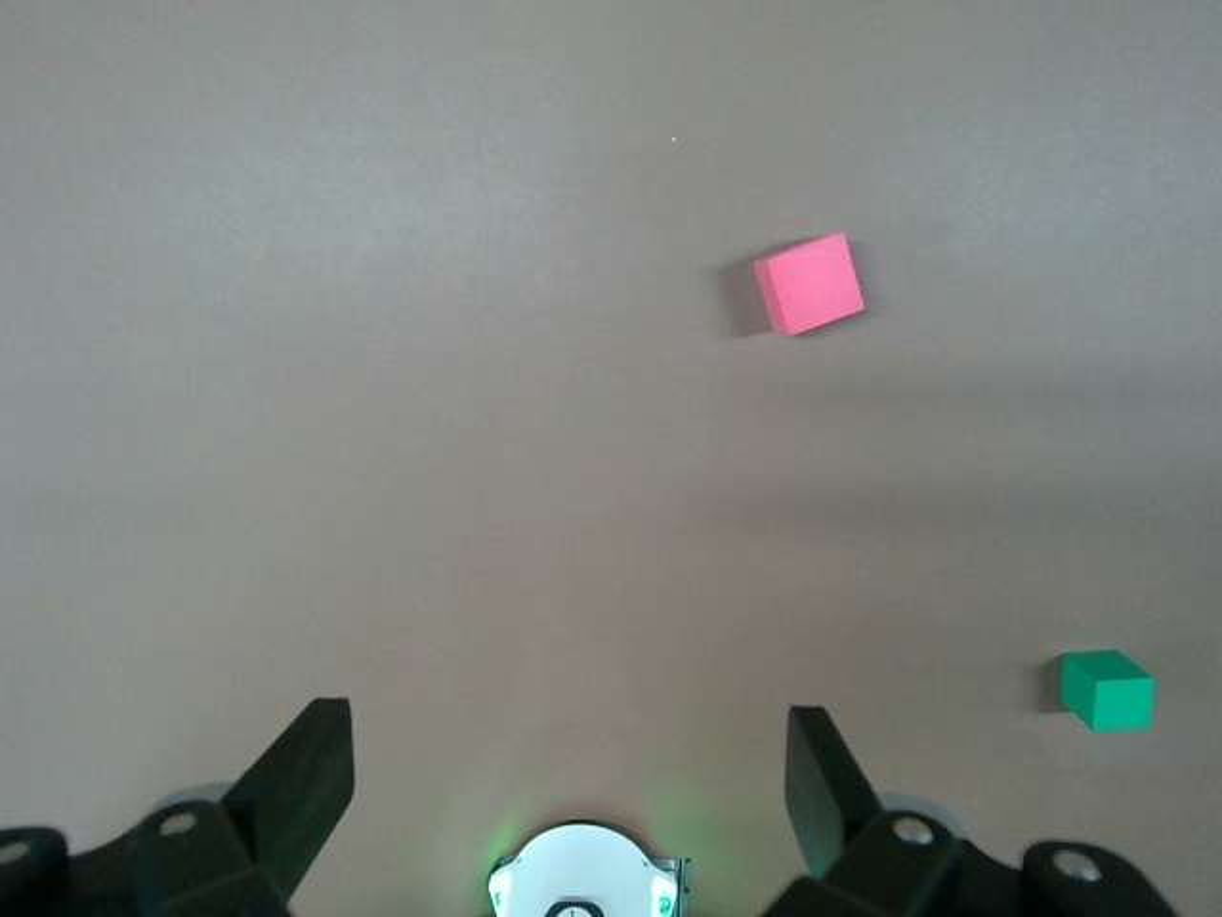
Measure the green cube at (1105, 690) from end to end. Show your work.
Actual size ≈ 7.2 cm
Opposite edges: (1105, 650), (1105, 732)
Size in the image = 732 - 650 = 82 px
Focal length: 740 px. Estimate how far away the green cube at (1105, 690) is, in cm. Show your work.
Distance from the camera = focal length * actual size / size in the image = 740 * 7.2 / 82 = 65.0 cm
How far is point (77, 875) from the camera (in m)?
0.100
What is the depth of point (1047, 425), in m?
0.628
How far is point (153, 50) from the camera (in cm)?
56.9
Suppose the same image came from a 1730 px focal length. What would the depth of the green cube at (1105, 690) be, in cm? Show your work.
Distance from the camera = focal length * actual size / size in the image = 1730 * 7.2 / 82 = 151.9 cm
